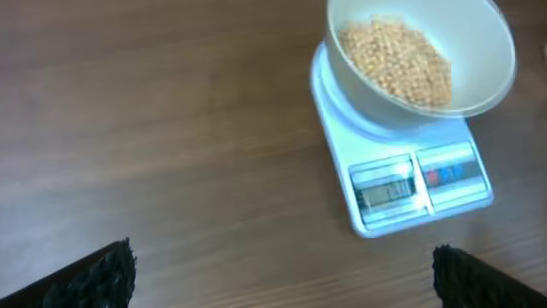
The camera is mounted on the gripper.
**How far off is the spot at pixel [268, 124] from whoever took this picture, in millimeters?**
Around 332 mm

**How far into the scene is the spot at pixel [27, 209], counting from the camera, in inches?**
Around 11.1 in

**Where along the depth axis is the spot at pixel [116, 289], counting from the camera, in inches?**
Around 3.5 in

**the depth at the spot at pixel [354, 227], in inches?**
Around 11.5 in

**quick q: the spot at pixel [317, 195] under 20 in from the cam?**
Yes

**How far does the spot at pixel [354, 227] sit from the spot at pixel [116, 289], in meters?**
Around 0.234 m

